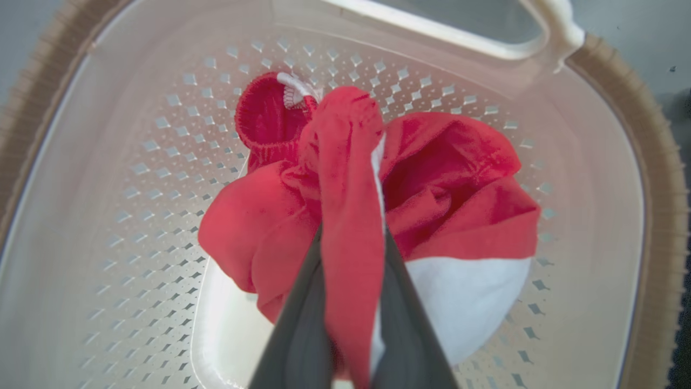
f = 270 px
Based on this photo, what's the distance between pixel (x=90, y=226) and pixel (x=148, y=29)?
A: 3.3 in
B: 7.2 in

A: 3.3 in

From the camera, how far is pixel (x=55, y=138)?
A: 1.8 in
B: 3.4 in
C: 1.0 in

B: 3.4 in

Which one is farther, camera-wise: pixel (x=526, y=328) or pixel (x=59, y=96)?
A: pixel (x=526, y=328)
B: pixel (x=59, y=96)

A: pixel (x=526, y=328)

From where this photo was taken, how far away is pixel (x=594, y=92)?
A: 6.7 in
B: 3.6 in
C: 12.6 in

B: 3.6 in

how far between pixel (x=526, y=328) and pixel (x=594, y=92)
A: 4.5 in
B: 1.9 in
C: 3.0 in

A: 4.5 in

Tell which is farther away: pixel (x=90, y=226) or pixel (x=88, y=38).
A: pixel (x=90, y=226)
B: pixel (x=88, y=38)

A: pixel (x=90, y=226)

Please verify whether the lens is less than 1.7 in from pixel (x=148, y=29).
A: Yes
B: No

B: No

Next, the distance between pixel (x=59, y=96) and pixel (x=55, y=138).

0.6 in

